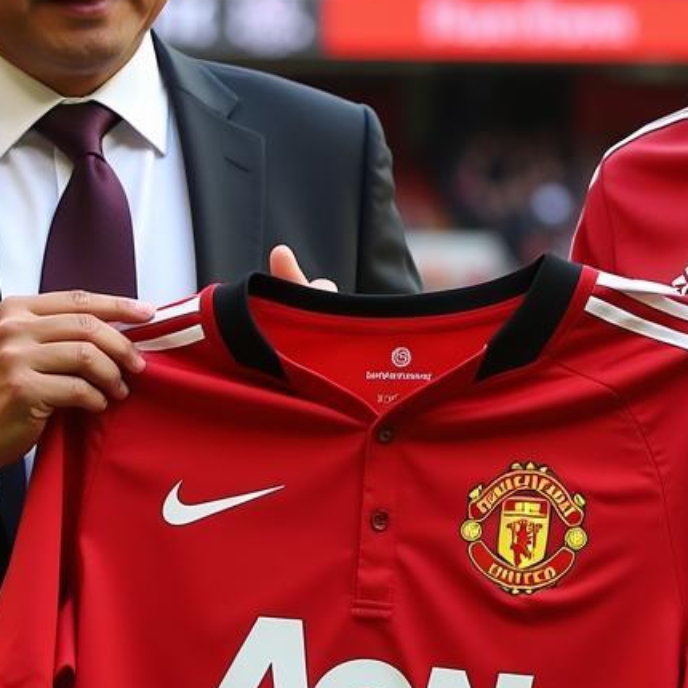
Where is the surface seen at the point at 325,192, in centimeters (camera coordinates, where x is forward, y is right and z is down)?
(358, -3, -21)

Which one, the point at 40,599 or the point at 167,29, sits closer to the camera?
the point at 40,599

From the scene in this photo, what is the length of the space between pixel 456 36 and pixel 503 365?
18.6 m

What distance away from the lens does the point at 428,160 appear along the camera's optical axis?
23.0 metres

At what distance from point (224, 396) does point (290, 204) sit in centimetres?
46

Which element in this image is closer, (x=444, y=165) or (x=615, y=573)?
(x=615, y=573)

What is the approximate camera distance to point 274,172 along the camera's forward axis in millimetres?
3541

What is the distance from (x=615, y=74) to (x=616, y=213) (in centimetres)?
2006

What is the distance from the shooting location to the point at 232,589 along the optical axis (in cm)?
313

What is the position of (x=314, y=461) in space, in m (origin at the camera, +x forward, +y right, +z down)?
(3.14, -0.04, 0.14)

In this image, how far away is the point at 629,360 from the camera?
307 centimetres

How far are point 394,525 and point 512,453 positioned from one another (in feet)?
0.54

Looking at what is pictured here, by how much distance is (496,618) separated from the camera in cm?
307

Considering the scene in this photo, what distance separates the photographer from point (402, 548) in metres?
3.09

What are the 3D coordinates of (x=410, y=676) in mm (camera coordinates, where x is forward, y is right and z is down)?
(3058, 78, 388)

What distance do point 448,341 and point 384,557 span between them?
0.28 metres

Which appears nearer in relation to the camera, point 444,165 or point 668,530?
point 668,530

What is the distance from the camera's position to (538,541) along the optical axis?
3058mm

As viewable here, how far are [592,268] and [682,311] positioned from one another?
165mm

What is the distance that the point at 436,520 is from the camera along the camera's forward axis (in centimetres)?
309

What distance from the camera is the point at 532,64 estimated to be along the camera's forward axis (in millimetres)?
22166
